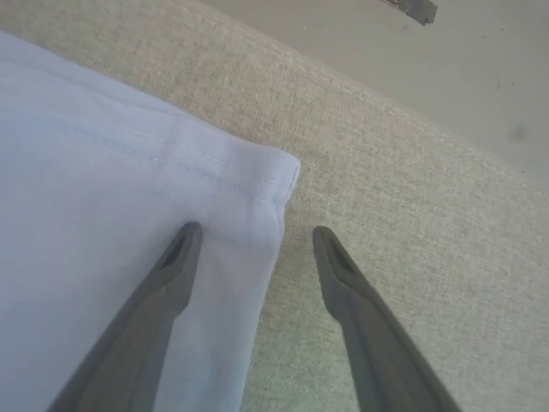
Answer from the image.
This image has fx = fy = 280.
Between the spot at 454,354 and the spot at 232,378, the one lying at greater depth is the spot at 454,354.
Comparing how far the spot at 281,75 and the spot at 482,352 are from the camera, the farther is the spot at 482,352.
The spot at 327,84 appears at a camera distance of 12 cm.
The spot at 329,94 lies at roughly 12 cm from the camera.
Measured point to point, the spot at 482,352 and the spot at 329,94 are 14 cm apart.
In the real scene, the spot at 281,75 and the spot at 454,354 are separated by 14 cm, point to point.
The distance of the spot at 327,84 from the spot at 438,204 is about 7 cm.
